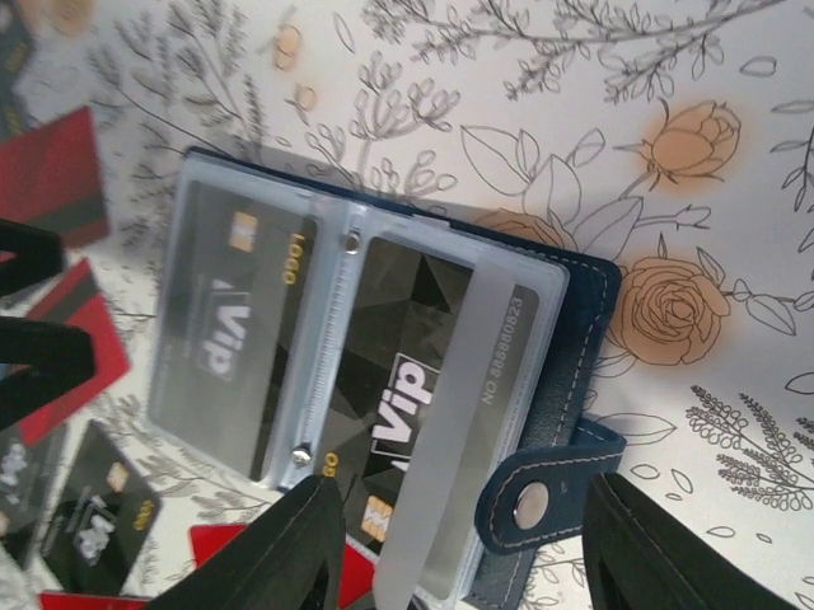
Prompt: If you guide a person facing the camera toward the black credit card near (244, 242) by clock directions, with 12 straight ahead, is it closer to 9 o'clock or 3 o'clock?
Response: 3 o'clock.

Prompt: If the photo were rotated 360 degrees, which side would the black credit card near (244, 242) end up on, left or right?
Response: Left.

